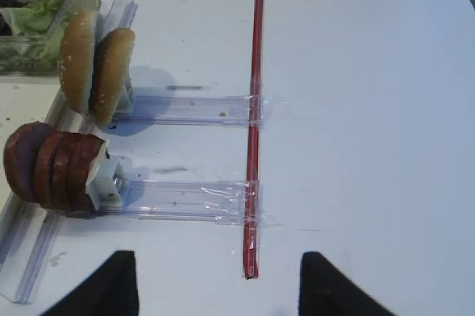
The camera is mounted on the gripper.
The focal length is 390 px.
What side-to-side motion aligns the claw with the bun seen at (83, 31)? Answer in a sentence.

I need to move sideways to line up with the bun seen at (83, 31), and the move is 10.6 cm left.

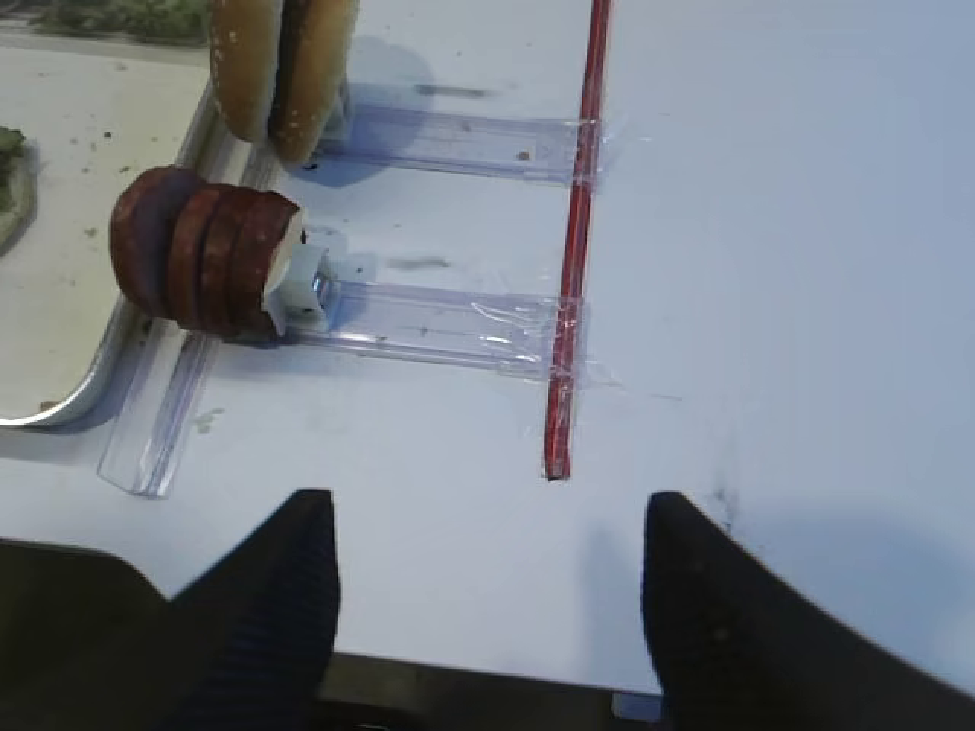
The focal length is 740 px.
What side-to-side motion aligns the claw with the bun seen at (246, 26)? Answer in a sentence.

I need to move sideways to line up with the bun seen at (246, 26), and the move is 9.6 cm left.

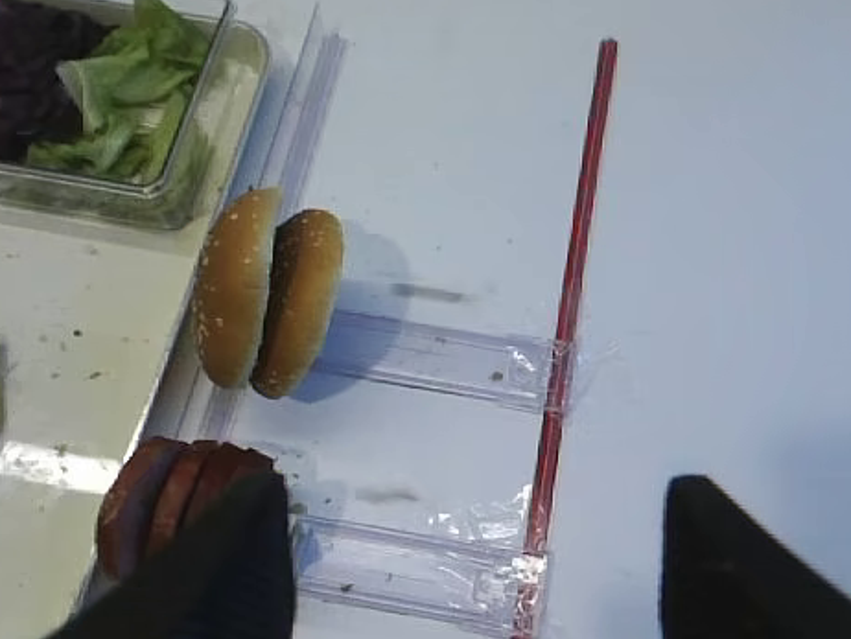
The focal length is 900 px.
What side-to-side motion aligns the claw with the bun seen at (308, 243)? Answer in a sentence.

I need to move sideways to line up with the bun seen at (308, 243), and the move is 7.5 cm left.

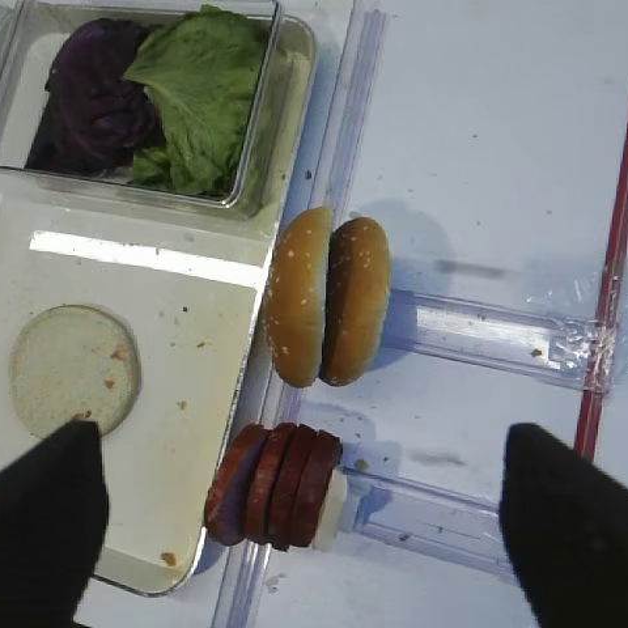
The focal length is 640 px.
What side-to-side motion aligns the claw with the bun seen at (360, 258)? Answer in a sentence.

I need to move sideways to line up with the bun seen at (360, 258), and the move is 2.9 cm right.

